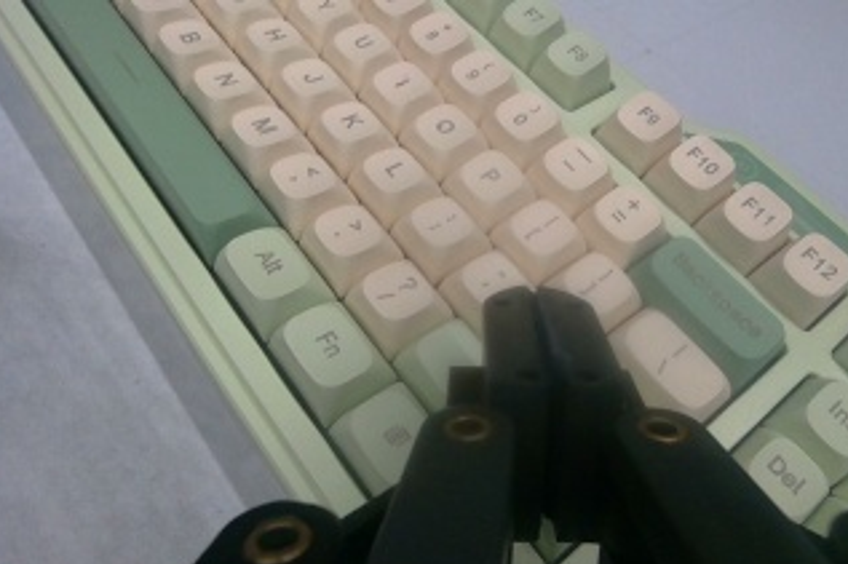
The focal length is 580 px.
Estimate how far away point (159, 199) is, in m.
0.136
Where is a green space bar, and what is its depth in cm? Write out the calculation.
Position in the image: (218, 207)
Endpoints: (119, 134), (178, 93)
Apparent size = √((178 − 119)² + (134 − 93)²) = 72 px
Real size ≈ 1.7 cm
Depth = focal length × real size / apparent size = 580 × 1.7 / 72 = 13.7 cm
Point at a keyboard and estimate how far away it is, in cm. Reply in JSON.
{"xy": [362, 161], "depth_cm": 14.2}
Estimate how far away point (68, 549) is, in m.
0.116
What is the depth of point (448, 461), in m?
0.066
